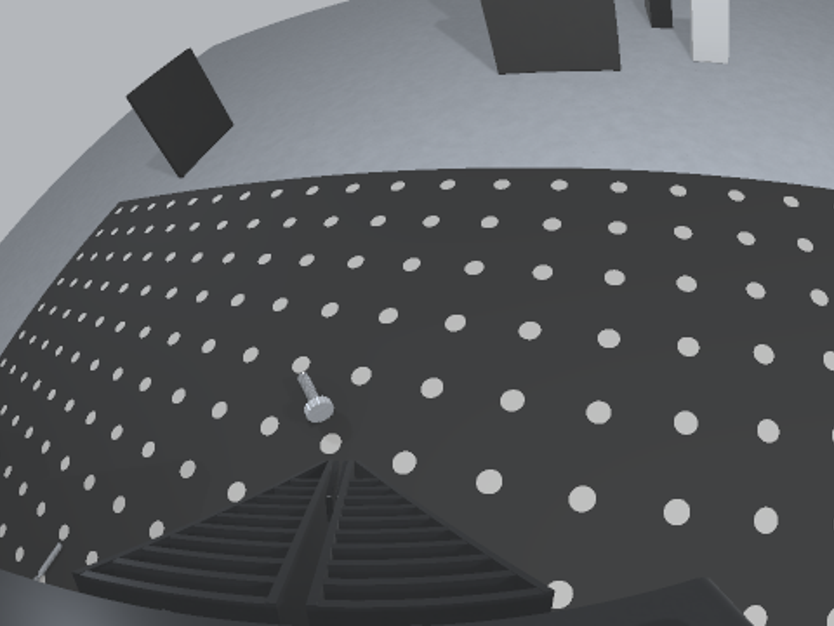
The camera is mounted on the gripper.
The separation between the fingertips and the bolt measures 3.6 inches.
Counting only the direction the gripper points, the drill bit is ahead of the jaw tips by 2.9 inches.
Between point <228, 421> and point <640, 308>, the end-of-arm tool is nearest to point <228, 421>.
